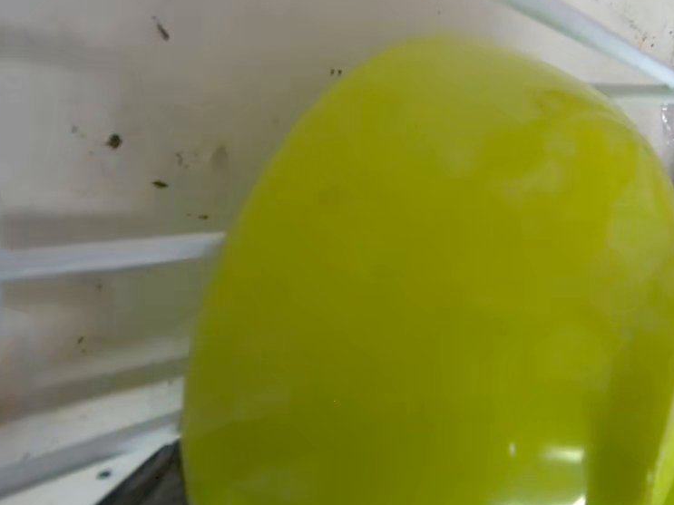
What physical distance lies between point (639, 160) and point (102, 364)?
0.098 metres

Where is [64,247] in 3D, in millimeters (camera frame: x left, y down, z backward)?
(41, -2, -112)

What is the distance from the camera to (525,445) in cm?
8.4

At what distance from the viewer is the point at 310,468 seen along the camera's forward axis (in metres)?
0.091

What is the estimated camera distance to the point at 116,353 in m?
0.124

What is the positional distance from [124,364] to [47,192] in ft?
0.107

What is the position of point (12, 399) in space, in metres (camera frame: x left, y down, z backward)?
(0.047, 0.019, -0.115)

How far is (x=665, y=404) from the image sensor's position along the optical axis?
82 mm

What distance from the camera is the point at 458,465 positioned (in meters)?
0.084

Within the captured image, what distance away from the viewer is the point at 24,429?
4.65 inches

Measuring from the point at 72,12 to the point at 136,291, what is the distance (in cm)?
4.6

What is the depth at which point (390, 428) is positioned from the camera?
86 mm

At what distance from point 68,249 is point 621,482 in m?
0.090

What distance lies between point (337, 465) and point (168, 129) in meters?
0.061

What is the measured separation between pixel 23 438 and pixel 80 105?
0.164 feet

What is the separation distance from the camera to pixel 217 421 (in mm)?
97

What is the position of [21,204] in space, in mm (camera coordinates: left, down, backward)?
(44, -8, -106)

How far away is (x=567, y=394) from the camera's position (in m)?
0.084
